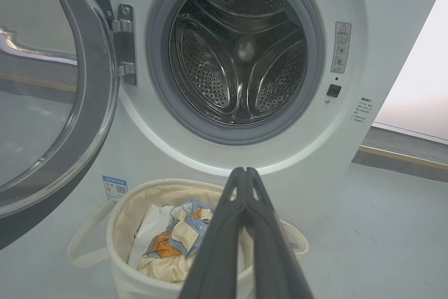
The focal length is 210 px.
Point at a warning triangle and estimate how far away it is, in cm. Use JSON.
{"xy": [343, 27], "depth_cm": 34.6}
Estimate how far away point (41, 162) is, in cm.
26.3
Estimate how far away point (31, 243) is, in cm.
50.4
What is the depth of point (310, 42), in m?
0.361
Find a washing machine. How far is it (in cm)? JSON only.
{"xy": [320, 142], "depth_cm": 44.7}
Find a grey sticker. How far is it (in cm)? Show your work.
Location: (341, 48)
Edges: (338, 72), (343, 22)
Size in pixels = √((343 - 338)² + (72 - 22)²) = 50 px
Actual size ≈ 8.0 cm
Depth = focal length · actual size / size in pixels = 210 · 8.0 / 50 = 33.6 cm
